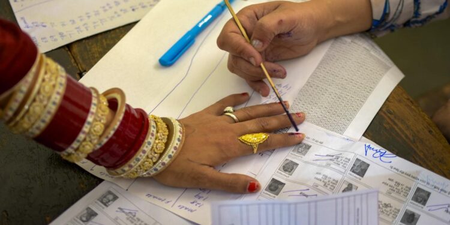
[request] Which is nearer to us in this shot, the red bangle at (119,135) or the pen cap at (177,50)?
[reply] The red bangle
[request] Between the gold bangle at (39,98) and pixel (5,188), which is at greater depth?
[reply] Pixel (5,188)
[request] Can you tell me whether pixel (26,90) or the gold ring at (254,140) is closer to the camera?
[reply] Pixel (26,90)
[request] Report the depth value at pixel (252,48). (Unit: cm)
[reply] Around 58.3 centimeters
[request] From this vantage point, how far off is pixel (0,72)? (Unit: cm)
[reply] Around 42.0 centimeters
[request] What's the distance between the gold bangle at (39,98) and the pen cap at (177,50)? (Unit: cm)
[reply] Around 24.1 centimeters
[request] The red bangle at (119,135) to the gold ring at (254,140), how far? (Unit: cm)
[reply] Around 14.3 centimeters
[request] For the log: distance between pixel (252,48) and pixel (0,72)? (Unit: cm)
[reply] Around 26.7 centimeters
